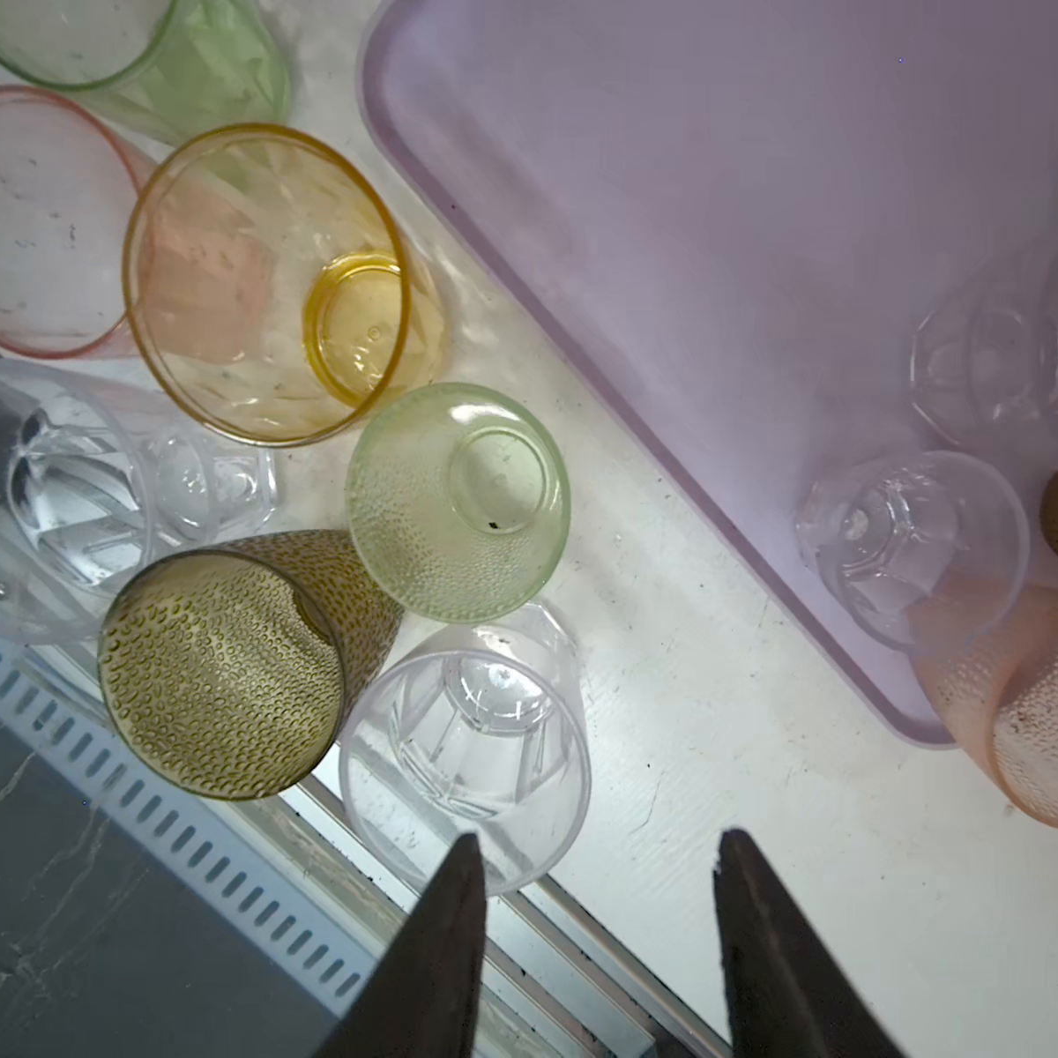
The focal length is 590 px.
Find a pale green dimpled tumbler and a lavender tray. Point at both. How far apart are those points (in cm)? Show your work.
Pale green dimpled tumbler: pixel (458, 475), depth ~ 19.3 cm
Lavender tray: pixel (723, 178), depth ~ 24.5 cm
Offset across the image ~ 15.4 cm
Depth offset = 24.5 - 19.3 = 5.2 cm
Total distance = sqrt(offset across the image**2 + depth offset**2) = sqrt(15.4**2 + 5.2**2) = 16.3 cm
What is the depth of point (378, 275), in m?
0.25
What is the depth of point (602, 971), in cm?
31.3
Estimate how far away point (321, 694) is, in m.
0.18
